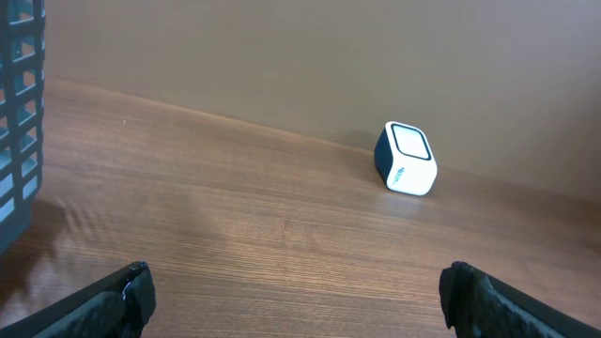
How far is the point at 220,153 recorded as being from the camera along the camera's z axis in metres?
0.481

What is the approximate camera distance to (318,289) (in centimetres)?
31.4

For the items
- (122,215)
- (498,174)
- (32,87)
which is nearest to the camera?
(32,87)

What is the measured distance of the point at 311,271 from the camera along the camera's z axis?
33.2cm

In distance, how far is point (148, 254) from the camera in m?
0.290

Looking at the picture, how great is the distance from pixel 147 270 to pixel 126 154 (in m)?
0.374

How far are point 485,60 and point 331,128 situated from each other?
0.330 metres

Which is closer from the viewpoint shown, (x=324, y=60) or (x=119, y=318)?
(x=119, y=318)

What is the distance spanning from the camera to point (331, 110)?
62.4 cm

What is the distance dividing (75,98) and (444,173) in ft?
2.409

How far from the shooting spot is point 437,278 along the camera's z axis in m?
0.382

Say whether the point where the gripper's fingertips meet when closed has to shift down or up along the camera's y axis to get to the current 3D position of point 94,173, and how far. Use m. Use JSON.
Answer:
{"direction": "up", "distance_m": 0.029}

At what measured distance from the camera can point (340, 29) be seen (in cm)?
54.3

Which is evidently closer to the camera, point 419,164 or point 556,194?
point 419,164

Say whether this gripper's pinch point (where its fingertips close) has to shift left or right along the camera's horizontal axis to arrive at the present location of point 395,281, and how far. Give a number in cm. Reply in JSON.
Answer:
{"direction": "right", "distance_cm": 11.1}

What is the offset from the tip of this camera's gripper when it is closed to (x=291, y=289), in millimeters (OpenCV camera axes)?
(-10, 86, 209)

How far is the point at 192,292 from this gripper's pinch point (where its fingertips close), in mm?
214

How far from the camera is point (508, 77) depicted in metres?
0.620

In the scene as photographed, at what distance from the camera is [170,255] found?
296 millimetres

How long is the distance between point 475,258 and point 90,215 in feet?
1.626

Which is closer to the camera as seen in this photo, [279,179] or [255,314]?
[255,314]

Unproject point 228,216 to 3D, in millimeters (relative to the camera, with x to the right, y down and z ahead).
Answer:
(-88, 56, 368)

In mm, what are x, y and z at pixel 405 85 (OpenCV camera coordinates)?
(207, -168, 610)

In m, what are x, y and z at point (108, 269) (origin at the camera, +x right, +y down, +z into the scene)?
(-0.169, 0.088, 0.264)

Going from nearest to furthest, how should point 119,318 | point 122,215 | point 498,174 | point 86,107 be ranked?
point 119,318 < point 122,215 < point 86,107 < point 498,174

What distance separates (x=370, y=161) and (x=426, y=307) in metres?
0.338

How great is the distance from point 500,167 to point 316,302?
2.183ft
